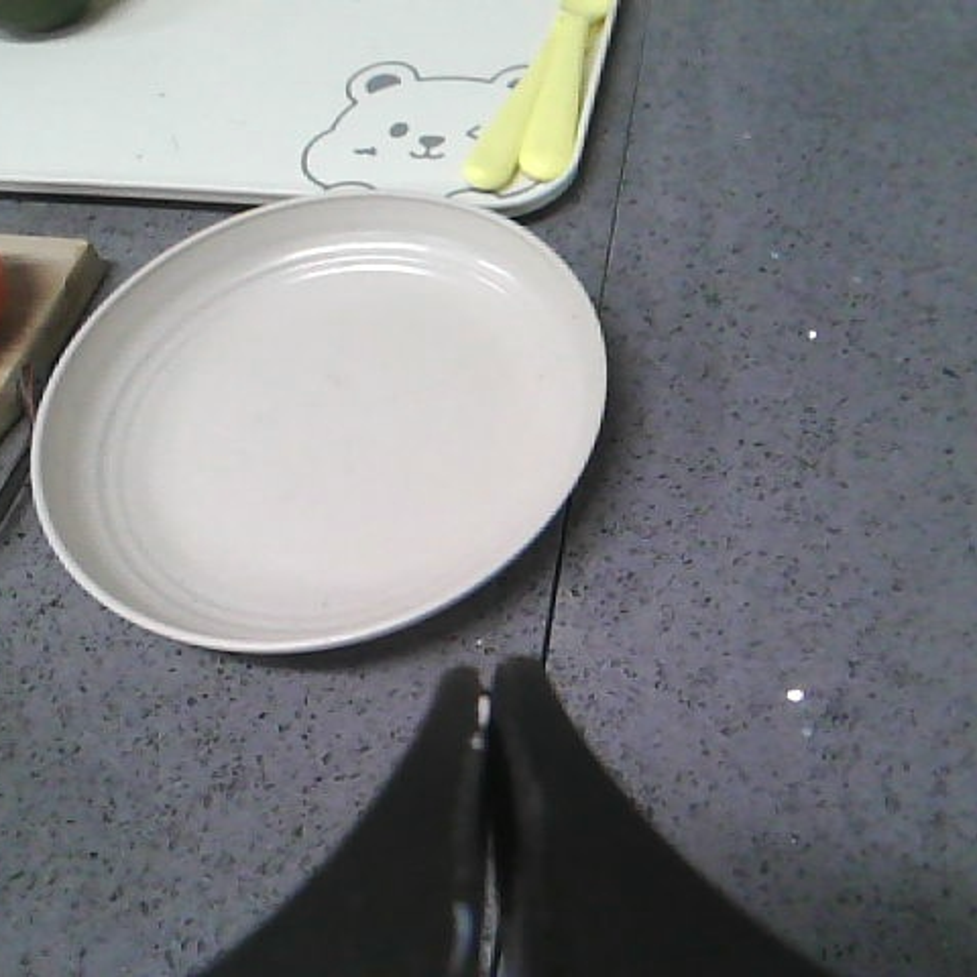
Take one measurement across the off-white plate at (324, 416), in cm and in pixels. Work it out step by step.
True size: about 18.9 cm
Edge pixels: (33, 468), (606, 377)
Size in the image = sqrt((606 - 33)^2 + (468 - 377)^2) = 580 px
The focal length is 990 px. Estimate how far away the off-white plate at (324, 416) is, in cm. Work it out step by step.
Depth = focal length * true size / size in the image = 990 * 18.9 / 580 = 32.3 cm
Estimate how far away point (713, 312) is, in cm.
36.3
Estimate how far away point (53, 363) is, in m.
0.39
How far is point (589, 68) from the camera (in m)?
0.45
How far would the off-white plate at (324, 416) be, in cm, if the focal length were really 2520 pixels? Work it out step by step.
Depth = focal length * true size / size in the image = 2520 * 18.9 / 580 = 82.1 cm
